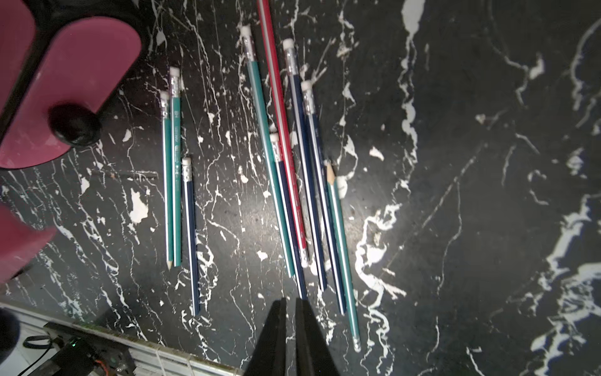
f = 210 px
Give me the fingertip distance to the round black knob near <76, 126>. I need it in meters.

Estimated at 0.206 meters.

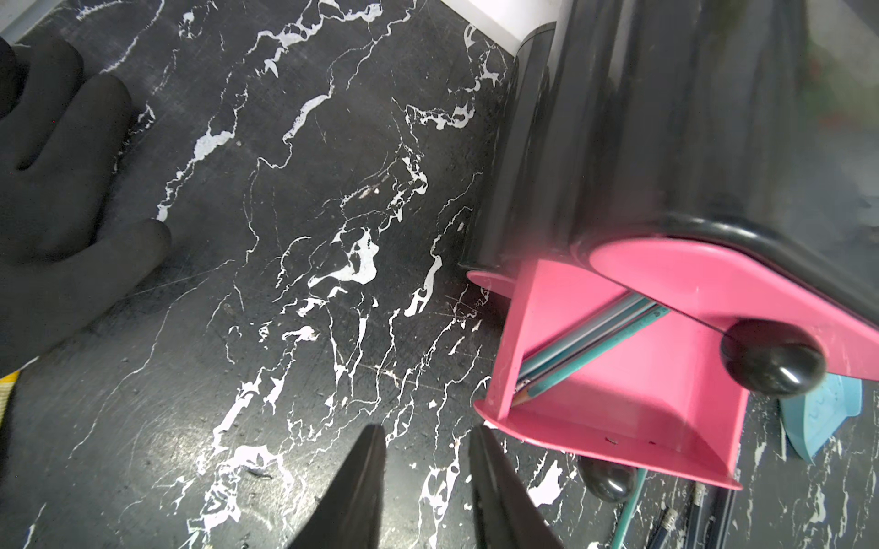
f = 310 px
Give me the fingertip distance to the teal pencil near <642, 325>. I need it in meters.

Estimated at 0.171 meters.

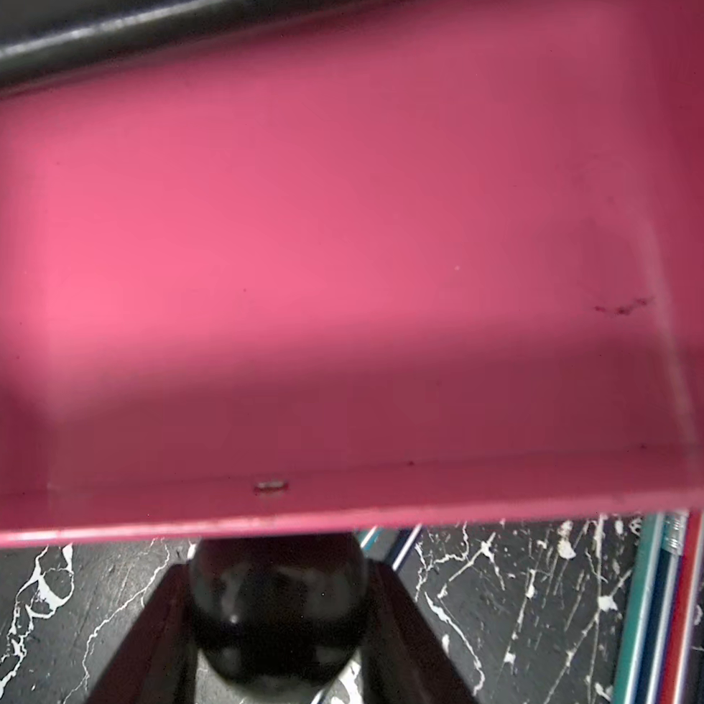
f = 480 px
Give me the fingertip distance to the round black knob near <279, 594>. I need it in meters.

Estimated at 0.023 meters.

